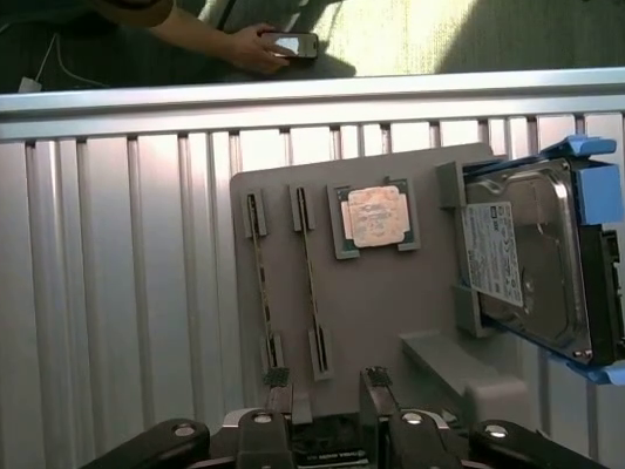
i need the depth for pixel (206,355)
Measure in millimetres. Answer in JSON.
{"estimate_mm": 363}
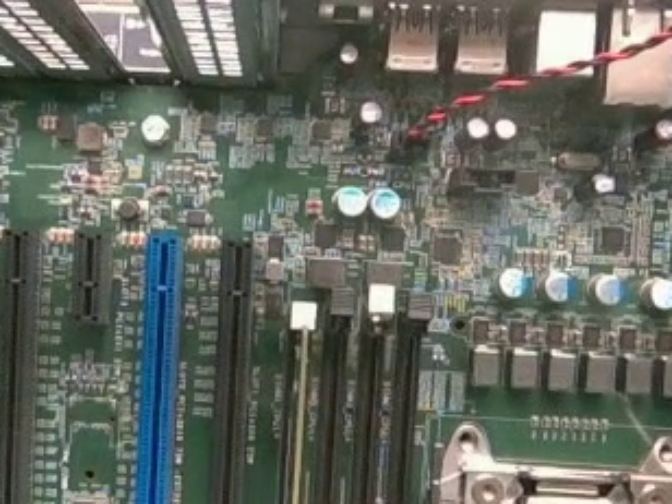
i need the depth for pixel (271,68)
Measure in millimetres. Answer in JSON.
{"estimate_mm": 226}
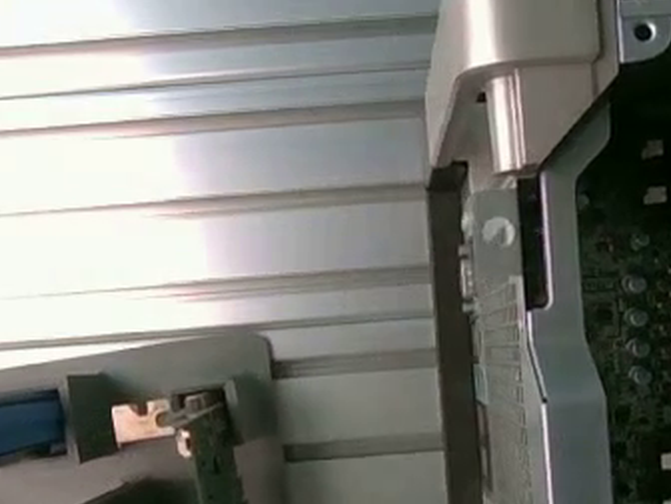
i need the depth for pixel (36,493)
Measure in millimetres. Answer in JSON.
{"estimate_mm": 365}
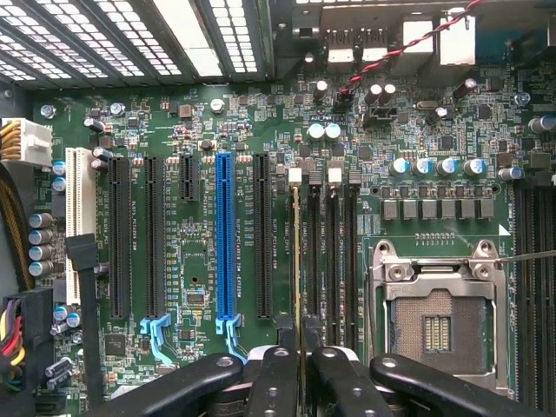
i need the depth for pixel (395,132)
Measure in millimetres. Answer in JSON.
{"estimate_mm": 192}
